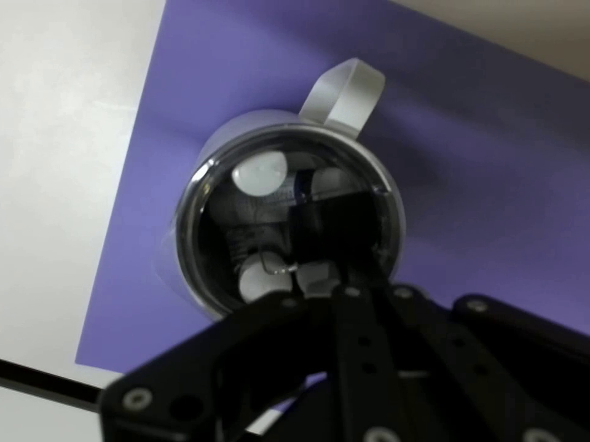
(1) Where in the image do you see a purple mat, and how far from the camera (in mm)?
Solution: (219,54), 238 mm
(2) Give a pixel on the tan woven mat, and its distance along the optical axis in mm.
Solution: not in this picture
